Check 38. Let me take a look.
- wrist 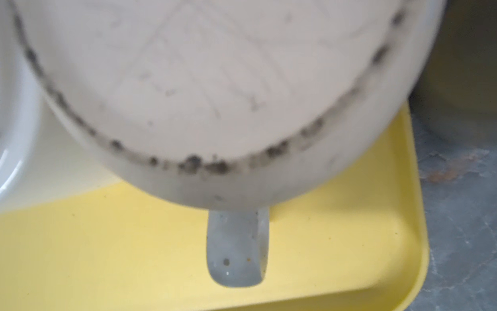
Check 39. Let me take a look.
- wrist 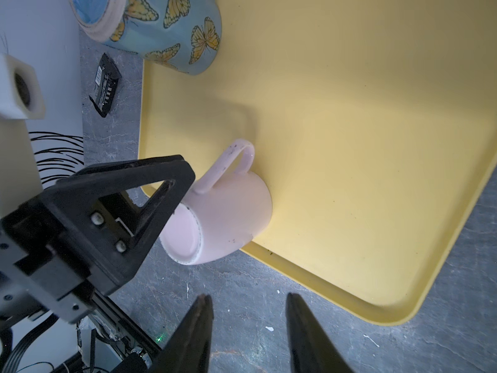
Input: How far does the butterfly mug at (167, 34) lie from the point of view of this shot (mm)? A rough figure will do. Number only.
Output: 192
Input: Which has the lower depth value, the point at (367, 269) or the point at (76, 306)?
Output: point at (76, 306)
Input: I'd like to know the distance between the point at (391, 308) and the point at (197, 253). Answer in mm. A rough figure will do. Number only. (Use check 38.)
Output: 98
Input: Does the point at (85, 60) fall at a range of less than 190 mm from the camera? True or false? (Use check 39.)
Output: False.
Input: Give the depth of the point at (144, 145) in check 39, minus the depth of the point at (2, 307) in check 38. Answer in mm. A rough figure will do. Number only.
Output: 172
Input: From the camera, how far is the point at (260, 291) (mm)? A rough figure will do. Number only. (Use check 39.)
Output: 268
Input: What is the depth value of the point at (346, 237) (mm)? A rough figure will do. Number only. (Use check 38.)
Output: 135
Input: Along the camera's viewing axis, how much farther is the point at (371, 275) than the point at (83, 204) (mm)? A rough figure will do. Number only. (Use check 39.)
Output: 82
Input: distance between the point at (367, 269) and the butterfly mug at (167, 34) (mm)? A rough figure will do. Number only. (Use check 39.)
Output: 278
